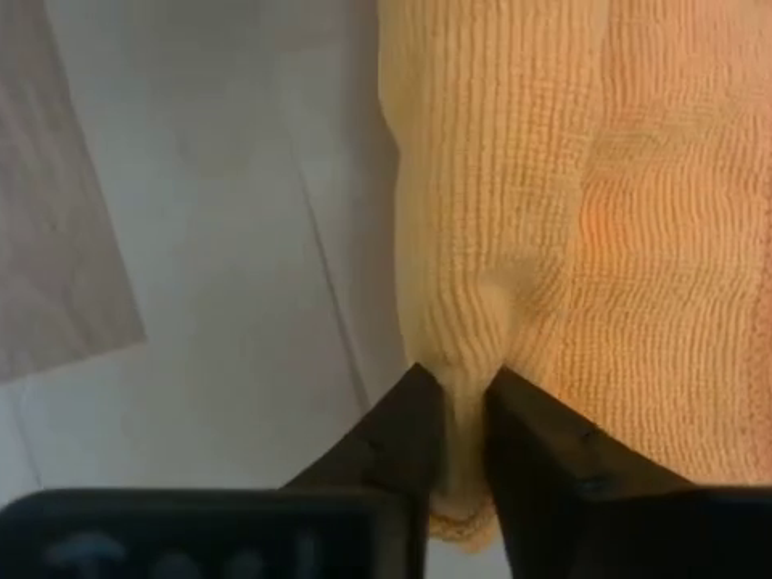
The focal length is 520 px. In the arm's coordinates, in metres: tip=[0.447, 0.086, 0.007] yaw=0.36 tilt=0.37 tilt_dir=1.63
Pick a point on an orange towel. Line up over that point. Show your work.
Orange towel: at (608, 121)
Spot straight below the gripper: (439, 367)
Gap right in the picture ≈ 0.037 m
Gap up in the picture ≈ 0.059 m
Picture right, in the arm's axes = (cos(yaw), sin(yaw)) = (cos(0.36), sin(0.36)) = (0.936, 0.352)
Picture up, in the arm's axes = (-sin(yaw), cos(yaw)) = (-0.352, 0.936)
Move = gap right × picture right + gap up × picture up = 0.037 × (0.936, 0.352) + 0.059 × (-0.352, 0.936) = (0.014, 0.068) m
New position = tip + move = (0.447, 0.086) + (0.014, 0.068) = (0.461, 0.154) m
Length of the move = √(0.014² + 0.068²) = 0.069 m
Lined up already (within 0.02 m)? 0.069 ≥ 0.02, so no
